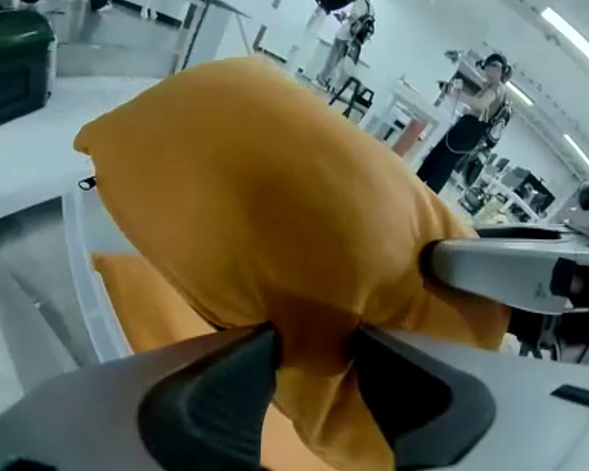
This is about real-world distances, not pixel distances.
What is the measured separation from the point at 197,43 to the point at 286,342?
4.150 feet

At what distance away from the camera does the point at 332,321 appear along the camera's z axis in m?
0.10

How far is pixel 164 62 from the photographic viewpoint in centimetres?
83.8

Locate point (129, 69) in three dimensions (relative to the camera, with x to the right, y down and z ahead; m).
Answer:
(-0.719, -0.678, 0.734)

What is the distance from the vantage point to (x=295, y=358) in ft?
0.33

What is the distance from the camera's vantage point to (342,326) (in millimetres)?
96

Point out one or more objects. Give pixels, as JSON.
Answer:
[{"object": "bin", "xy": [82, 273]}, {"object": "fabric", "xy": [278, 215]}]

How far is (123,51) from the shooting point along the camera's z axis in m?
0.66

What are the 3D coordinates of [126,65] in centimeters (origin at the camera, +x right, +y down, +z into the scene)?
(-72.2, -68.5, 71.1)

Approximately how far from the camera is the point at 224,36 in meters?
0.79

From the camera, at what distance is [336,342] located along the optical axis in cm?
9.8

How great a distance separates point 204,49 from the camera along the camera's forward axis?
842 mm
